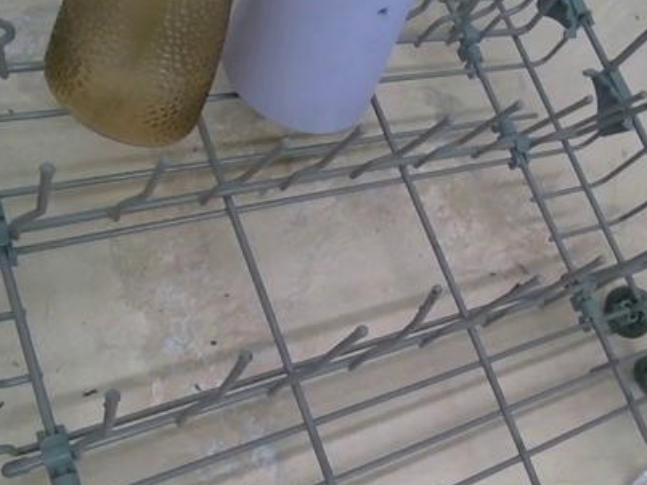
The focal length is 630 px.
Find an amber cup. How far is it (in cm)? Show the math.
Position in the image: (135, 44)
Edge pixels: (58, 12), (218, 53)
Apparent span = √((218 − 58)² + (53 − 12)²) = 165 px
Real span ≈ 6.7 cm
Distance from the camera = focal length × real span ÷ apparent span = 630 × 6.7 ÷ 165 = 25.6 cm
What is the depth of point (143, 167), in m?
0.348
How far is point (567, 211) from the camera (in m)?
0.456
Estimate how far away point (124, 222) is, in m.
0.334
